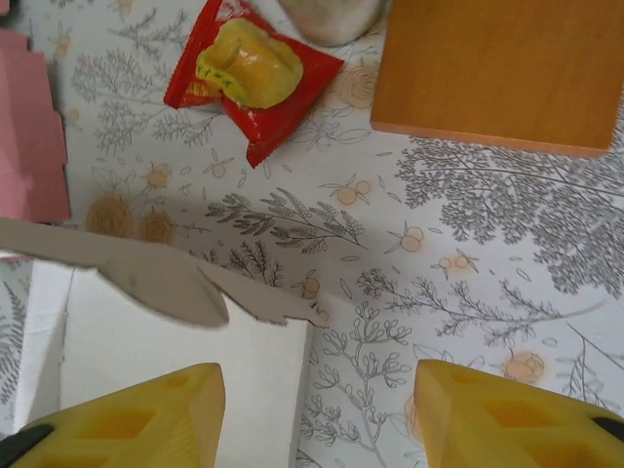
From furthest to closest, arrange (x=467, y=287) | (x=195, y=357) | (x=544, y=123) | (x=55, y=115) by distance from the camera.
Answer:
(x=55, y=115), (x=195, y=357), (x=467, y=287), (x=544, y=123)

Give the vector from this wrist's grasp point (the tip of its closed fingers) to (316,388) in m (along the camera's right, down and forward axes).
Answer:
(0.000, 0.063, 0.148)

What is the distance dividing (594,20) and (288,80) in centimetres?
15.6

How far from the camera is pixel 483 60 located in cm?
19.8

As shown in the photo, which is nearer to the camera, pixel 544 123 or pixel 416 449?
pixel 544 123

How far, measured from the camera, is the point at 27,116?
276mm

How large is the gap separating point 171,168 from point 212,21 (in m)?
0.099

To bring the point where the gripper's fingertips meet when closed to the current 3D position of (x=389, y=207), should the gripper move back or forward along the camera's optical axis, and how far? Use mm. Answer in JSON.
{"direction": "forward", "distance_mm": 136}

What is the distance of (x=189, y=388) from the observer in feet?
0.247

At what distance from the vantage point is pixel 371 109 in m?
0.214

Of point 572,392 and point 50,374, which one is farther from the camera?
point 50,374

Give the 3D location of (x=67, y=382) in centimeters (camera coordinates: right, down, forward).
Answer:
(-19.2, 11.6, 29.2)

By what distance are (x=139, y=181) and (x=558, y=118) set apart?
26.4cm

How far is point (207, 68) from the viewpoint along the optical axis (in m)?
0.216

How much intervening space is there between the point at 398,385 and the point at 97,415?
193mm

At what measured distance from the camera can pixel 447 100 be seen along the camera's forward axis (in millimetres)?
203

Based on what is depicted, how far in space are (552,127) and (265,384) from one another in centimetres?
22.4

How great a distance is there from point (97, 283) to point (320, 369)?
0.180 m

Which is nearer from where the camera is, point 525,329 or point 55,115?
point 525,329

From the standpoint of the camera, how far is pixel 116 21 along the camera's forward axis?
27.8 cm

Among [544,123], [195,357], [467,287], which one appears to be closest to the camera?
[544,123]

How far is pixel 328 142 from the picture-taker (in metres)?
0.238

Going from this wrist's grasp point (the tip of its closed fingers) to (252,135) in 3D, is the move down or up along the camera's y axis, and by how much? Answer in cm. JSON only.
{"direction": "up", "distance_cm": 9.1}

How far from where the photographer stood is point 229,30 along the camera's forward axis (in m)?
0.220

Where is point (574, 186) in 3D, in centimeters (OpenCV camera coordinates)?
(14.0, -2.5, 20.3)

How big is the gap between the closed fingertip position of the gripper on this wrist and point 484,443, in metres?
0.043

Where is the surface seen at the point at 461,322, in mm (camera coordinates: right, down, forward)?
(85, 51, 219)
